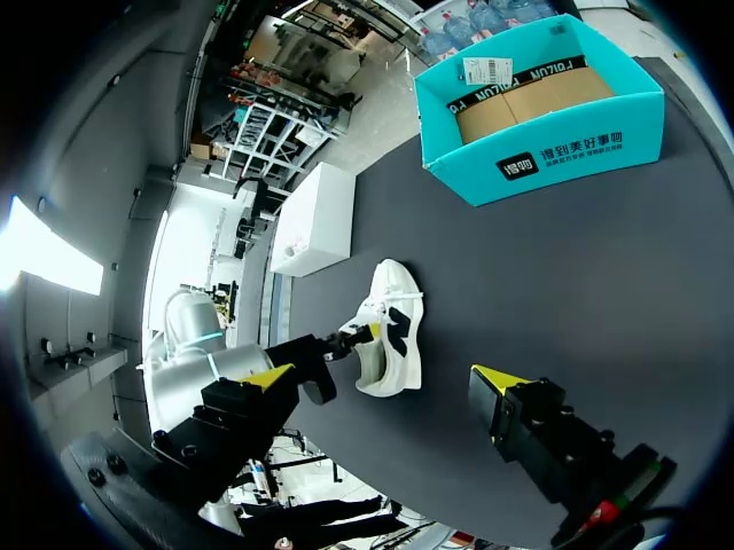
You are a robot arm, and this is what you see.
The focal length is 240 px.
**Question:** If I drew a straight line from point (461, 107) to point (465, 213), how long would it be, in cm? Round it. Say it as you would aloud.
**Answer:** Twenty-nine centimetres.

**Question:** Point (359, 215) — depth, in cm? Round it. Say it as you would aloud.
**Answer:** Seventy-two centimetres.

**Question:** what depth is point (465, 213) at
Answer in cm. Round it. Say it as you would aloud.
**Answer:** Forty-four centimetres.

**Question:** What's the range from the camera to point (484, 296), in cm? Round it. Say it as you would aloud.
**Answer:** Thirty-nine centimetres.

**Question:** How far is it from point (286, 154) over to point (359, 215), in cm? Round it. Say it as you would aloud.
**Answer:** Four hundred twenty-five centimetres.

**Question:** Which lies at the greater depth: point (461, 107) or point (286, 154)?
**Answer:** Point (286, 154).

